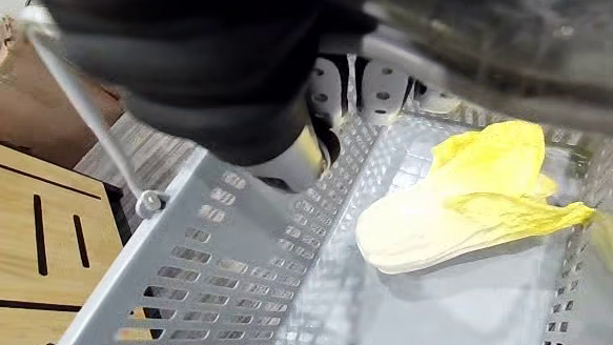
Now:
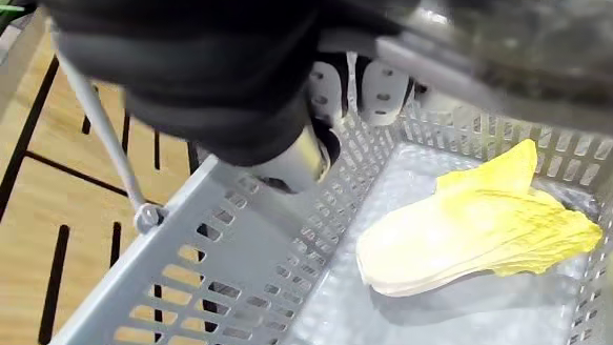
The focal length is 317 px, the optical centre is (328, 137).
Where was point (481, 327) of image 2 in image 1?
[449, 326]
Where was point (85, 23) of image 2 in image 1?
on the gripper
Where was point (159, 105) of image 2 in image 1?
on the gripper
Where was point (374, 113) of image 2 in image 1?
on the gripper
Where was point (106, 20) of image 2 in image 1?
on the gripper
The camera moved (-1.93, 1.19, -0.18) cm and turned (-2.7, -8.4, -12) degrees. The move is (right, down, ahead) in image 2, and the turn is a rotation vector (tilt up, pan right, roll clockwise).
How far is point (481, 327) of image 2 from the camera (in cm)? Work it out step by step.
In image 1: (449, 326)
Lens distortion: small
With the camera's turn undone = (449, 326) rotated by (2.7, 8.4, 12) degrees = (458, 343)
Parallax in x = 458 - 481 = -23 px
Pixels from centre = 458 - 328 = 130 px
Depth = (focal length * move right - pixels from centre * move ahead) / parallax = (317 * (-1.93) - 130 * (-0.18)) / (-23) = (-611.81 - (-23.4)) / (-23) = -588.41 / (-23) = 25.6 cm
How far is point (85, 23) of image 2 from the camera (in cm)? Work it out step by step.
In image 1: it moves with the camera, so can't triangulate
Depth by eye ~ 5.0 cm
